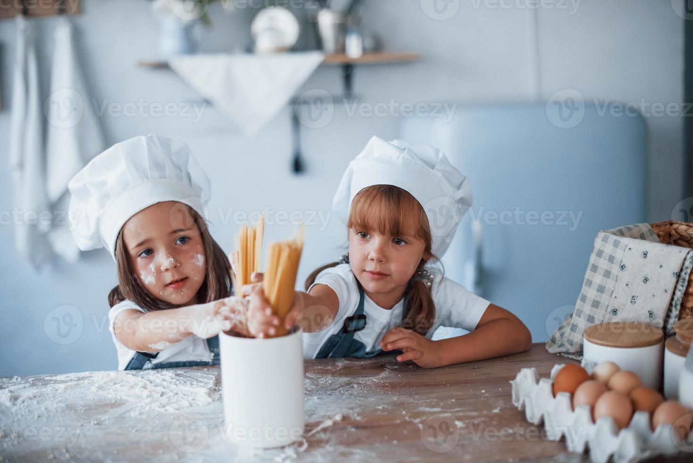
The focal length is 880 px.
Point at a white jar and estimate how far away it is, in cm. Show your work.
Location: (262, 390)
Endpoints: (259, 339), (266, 448)
Size in pixels = sqrt((266 - 259)^2 + (448 - 339)^2) = 109 px
Actual size: about 13.1 cm
Depth = focal length * actual size / size in pixels = 880 * 13.1 / 109 = 105.8 cm
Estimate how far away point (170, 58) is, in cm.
221.4
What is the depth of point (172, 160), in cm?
157.0
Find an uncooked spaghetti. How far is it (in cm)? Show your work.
Location: (283, 275)
Endpoints: (277, 335), (302, 225)
Size in pixels = sqrt((302 - 277)^2 + (335 - 225)^2) = 113 px
Actual size: about 13.4 cm
Depth = focal length * actual size / size in pixels = 880 * 13.4 / 113 = 104.4 cm
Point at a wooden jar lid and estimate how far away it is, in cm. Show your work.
Location: (623, 335)
Endpoints: (585, 333), (663, 335)
Size in pixels = sqrt((663 - 585)^2 + (335 - 333)^2) = 78 px
Actual size: about 10.6 cm
Depth = focal length * actual size / size in pixels = 880 * 10.6 / 78 = 119.6 cm
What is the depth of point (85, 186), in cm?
150.1
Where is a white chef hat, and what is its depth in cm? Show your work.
Location: (131, 187)
Endpoints: (71, 218), (194, 158)
Size in pixels = sqrt((194 - 71)^2 + (218 - 158)^2) = 137 px
Actual size: about 23.5 cm
Depth = focal length * actual size / size in pixels = 880 * 23.5 / 137 = 150.9 cm
